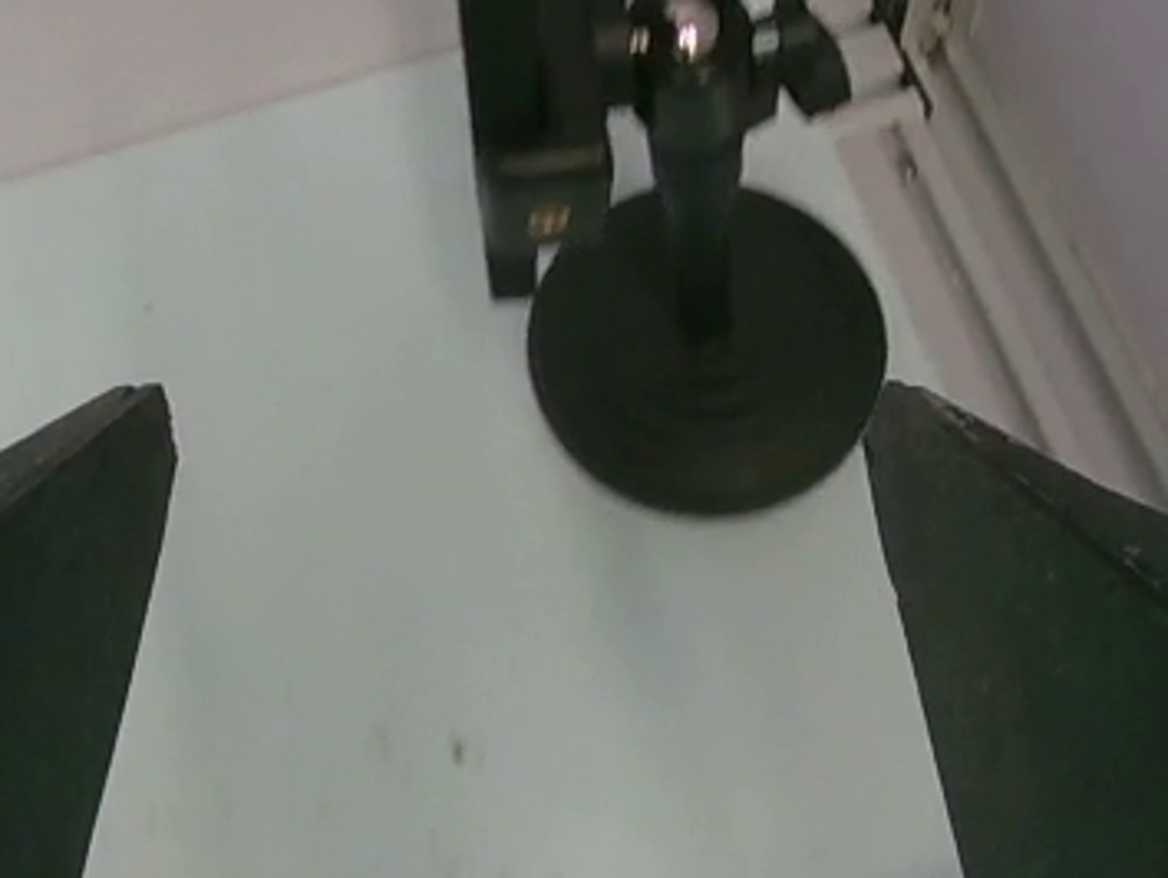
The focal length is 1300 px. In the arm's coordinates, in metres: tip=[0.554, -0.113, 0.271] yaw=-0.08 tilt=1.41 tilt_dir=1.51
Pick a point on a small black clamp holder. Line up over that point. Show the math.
Small black clamp holder: pixel (704, 328)
Spot straight below the gripper: (636, 762)
Offset right in the image ~ 0.028 m
Offset up in the image ~ 0.123 m
Image right, in the arm's axes = (cos(yaw), sin(yaw)) = (cos(-0.08), sin(-0.08)) = (0.997, -0.080)
Image up, in the arm's axes = (-sin(yaw), cos(yaw)) = (0.080, 0.997)
Move = offset right * image right + offset up * image up = 0.028 * (0.997, -0.080) + 0.123 * (0.080, 0.997) = (0.038, 0.120) m
Target = tip + move = (0.554, -0.113) + (0.038, 0.120) = (0.592, 0.007) m
Length of the move = sqrt(0.038**2 + 0.120**2) = 0.126 m
Already lined up (within 0.02 m)? 0.126 >= 0.02, so no
